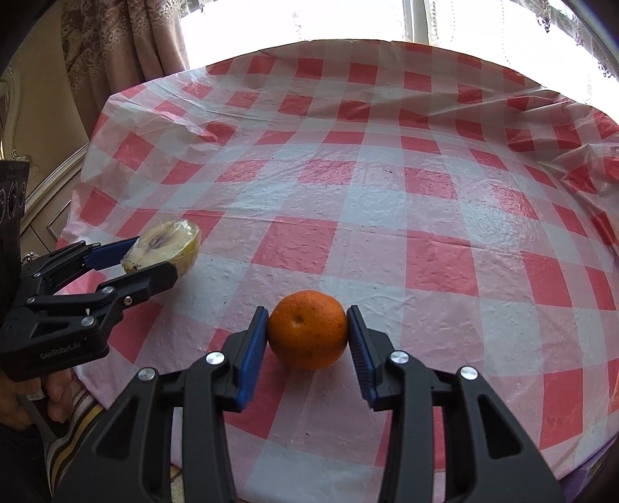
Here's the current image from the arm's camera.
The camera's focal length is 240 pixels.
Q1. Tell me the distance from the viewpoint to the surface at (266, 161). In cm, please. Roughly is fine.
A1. Around 30 cm.

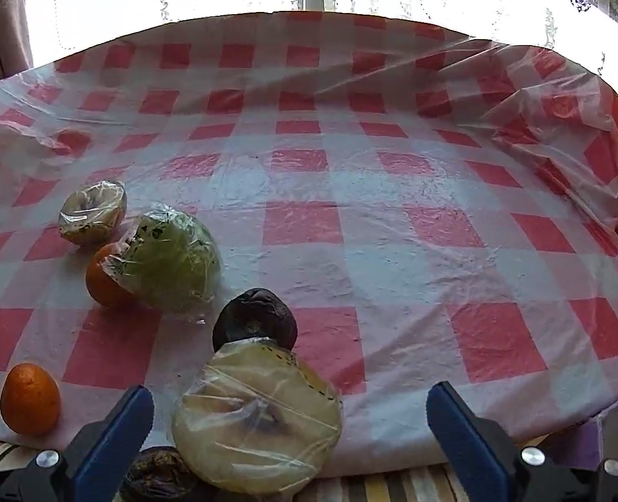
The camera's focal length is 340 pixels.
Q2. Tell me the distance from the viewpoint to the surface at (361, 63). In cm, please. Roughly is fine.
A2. Around 51 cm.

